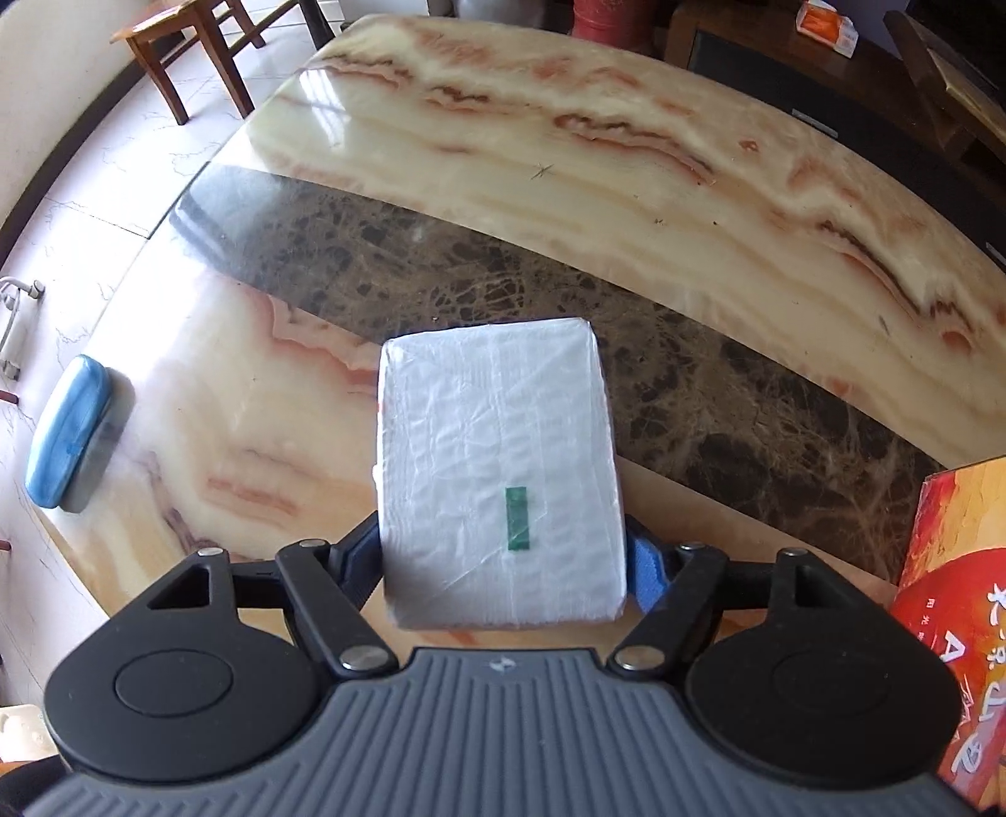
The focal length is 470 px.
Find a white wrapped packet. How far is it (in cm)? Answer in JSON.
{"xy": [500, 478], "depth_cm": 11.5}
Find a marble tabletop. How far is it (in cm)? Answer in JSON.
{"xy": [566, 189], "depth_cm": 31.3}
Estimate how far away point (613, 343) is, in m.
0.279
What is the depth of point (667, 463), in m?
0.257
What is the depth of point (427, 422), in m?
0.120
